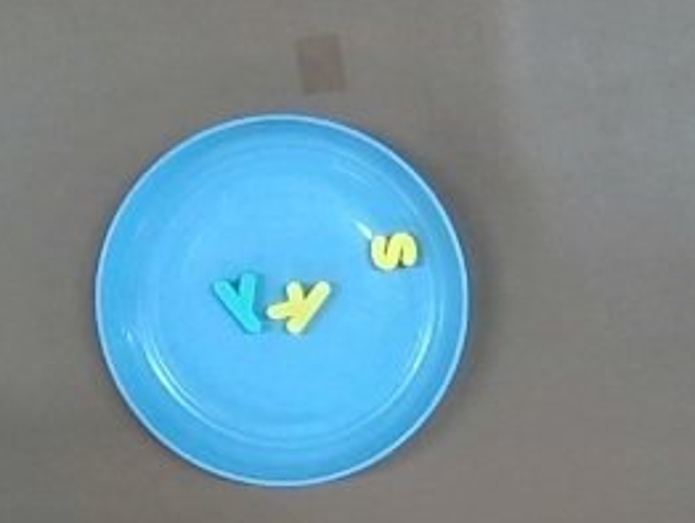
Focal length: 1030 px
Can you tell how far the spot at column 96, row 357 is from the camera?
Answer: 0.574 m.
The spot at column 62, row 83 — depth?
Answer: 0.568 m.
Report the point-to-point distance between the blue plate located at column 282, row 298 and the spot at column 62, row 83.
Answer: 0.166 m.
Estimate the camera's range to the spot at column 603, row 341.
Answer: 0.568 m.
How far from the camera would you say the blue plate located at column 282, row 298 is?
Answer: 0.566 m.
